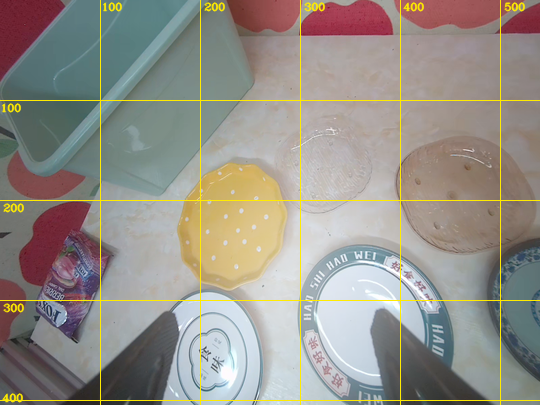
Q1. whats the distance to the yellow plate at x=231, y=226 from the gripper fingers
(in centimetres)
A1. approximately 29.9cm

